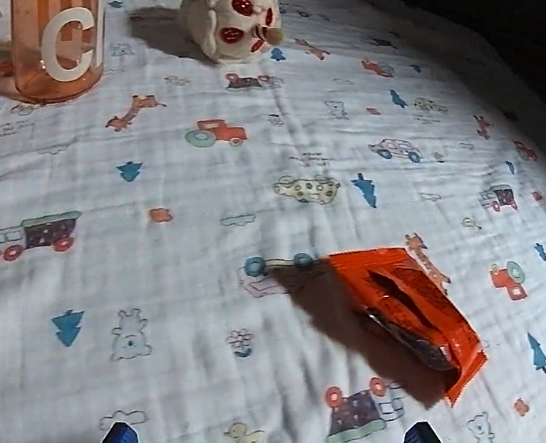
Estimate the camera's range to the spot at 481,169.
The distance between the lens and the spot at 481,169 is 0.398 m.
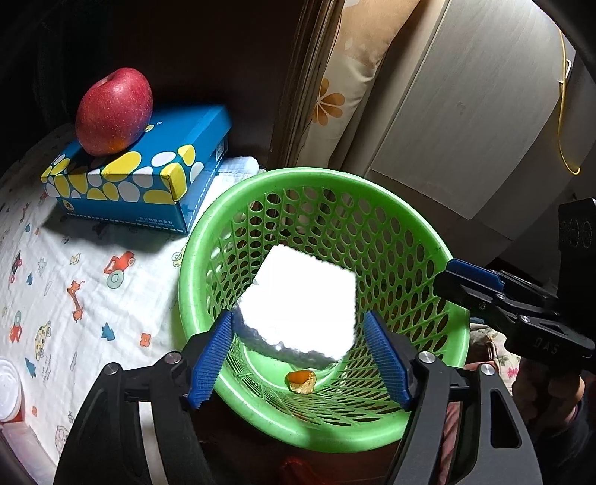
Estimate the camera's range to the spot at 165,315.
The distance between the lens and the spot at 165,315 is 0.169 m.
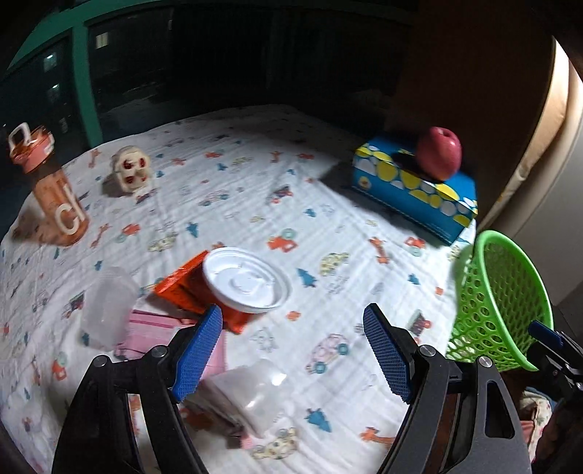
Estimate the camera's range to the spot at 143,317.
The distance between the lens and the spot at 143,317 is 0.198 m.
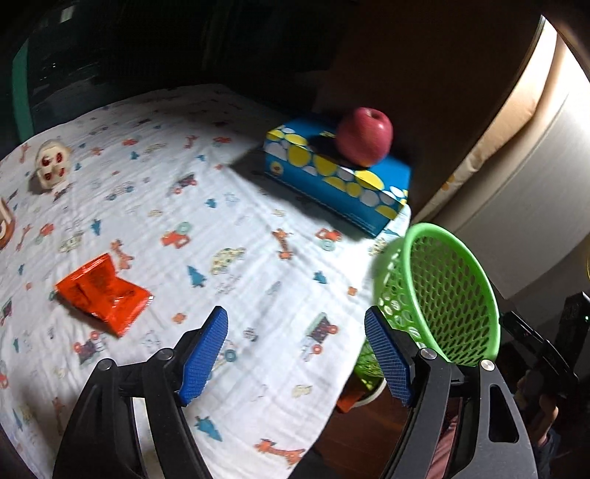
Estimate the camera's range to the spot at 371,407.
The distance between the lens and the spot at 371,407 is 0.722 m.
